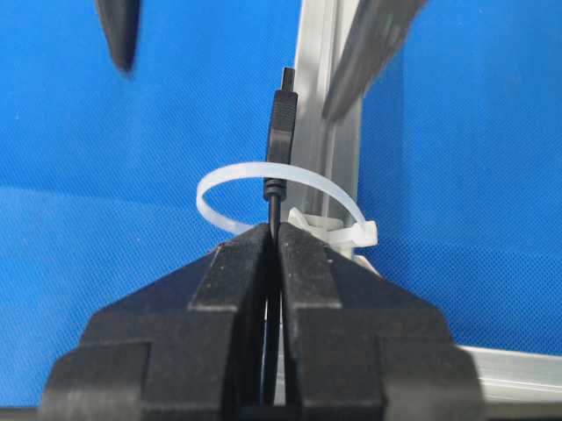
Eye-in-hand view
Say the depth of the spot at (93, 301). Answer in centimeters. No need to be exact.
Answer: It's roughly 22 centimeters from the lens.
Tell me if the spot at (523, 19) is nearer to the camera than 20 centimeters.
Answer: no
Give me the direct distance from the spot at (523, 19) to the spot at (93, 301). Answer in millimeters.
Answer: It's about 249 millimeters.
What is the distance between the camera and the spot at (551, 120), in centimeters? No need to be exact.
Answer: Approximately 27 centimeters.
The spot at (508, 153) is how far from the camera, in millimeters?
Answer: 257 millimeters.
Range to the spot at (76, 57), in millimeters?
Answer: Its depth is about 273 millimeters.
